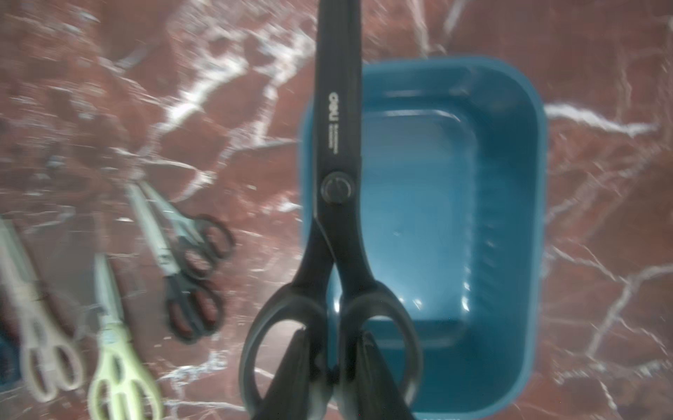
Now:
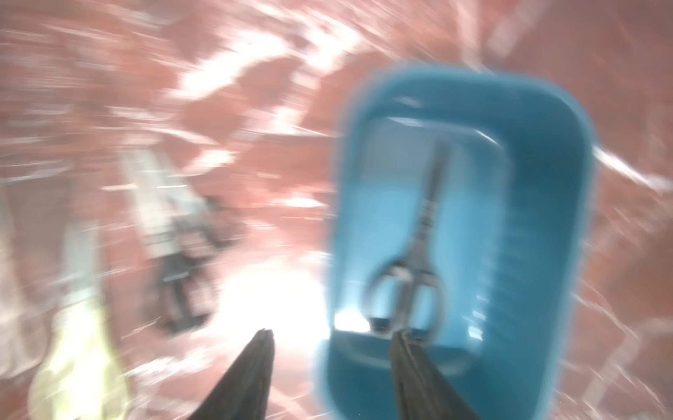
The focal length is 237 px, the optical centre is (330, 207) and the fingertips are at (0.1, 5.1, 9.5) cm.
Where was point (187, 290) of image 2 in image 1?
[199, 300]
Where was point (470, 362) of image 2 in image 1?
[463, 332]
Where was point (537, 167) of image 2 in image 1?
[498, 135]
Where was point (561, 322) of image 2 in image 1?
[533, 284]
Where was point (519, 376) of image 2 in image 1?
[505, 339]
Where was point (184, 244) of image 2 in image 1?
[189, 260]
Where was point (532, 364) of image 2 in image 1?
[514, 327]
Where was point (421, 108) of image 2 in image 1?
[381, 99]
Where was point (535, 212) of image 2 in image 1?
[501, 180]
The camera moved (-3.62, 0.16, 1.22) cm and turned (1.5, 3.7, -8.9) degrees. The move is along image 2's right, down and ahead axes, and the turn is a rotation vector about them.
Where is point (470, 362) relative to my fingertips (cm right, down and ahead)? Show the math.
Same point in image 1: (463, 332)
Lens distortion: small
Without the rotation = (463, 332) rotated by (-1.5, -3.7, 8.9) degrees = (425, 354)
Shift in x = 425 - 470 = -45 px
Pixels from centre = 425 - 330 = 95 px
Depth = (focal length * move right - pixels from centre * move ahead) / shift = (237 * (-3.62) - 95 * 1.22) / (-45) = (-857.94 - 115.9) / (-45) = -973.84 / (-45) = 21.6 cm
Right of the camera ~ 12.8 cm
Down from the camera ~ 13.2 cm
From the fingertips = (right, down, depth) - fingertips = (12.8, 13.2, 21.6) - (0.1, 5.1, 9.5) = (12.7, 8.1, 12.1) cm
Between the fingers? no
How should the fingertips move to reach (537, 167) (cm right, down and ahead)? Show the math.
Same point in image 1: (498, 135)
Lens distortion: small
Without the rotation = (498, 135) rotated by (-1.5, -3.7, 8.9) degrees = (483, 169)
Shift in x = 483 - 537 = -54 px
Pixels from centre = 483 - 330 = 153 px
Depth = (focal length * move right - pixels from centre * move ahead) / shift = (237 * (-3.62) - 153 * 1.22) / (-54) = (-857.94 - 186.66) / (-54) = -1044.6 / (-54) = 19.3 cm
Right of the camera ~ 16.9 cm
Down from the camera ~ -3.0 cm
From the fingertips = (right, down, depth) - fingertips = (16.9, -3.0, 19.3) - (0.1, 5.1, 9.5) = (16.8, -8.1, 9.8) cm
Between the fingers? no
